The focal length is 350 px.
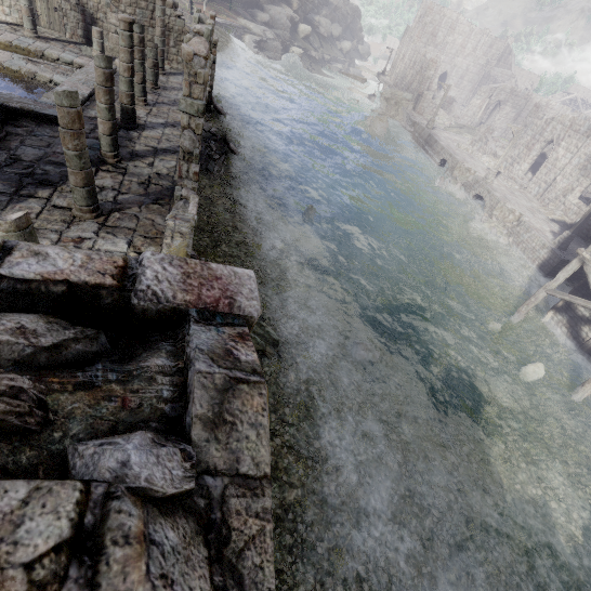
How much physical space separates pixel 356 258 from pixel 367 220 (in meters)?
5.45

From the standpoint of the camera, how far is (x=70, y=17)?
72.1 feet

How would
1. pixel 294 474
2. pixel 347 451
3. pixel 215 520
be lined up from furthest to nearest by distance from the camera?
pixel 347 451 → pixel 294 474 → pixel 215 520

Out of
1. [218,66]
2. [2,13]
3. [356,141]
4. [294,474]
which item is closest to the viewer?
[294,474]

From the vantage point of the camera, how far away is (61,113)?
27.2 feet

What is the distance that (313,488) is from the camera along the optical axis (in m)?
8.91

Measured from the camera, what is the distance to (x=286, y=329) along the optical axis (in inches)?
508

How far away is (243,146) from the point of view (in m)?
24.9

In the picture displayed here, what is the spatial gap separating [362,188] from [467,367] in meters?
17.0

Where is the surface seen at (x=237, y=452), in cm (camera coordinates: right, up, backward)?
(-18, -49, -107)

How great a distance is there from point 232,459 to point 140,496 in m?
0.27

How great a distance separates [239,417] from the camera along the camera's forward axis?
3.67ft

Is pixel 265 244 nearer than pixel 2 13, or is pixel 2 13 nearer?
pixel 265 244

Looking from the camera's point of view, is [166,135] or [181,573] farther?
[166,135]

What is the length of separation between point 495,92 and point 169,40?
45.4 m

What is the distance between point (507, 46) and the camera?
220ft

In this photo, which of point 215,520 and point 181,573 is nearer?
point 181,573

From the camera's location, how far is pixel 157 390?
1.19 meters

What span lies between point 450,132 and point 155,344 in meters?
51.2

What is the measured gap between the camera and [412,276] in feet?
64.3

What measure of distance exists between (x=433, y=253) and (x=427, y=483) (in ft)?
50.5

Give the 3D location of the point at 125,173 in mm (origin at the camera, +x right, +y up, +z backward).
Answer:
(-6054, 4324, -12404)

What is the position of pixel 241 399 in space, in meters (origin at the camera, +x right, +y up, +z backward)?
(-0.18, -0.34, -1.14)
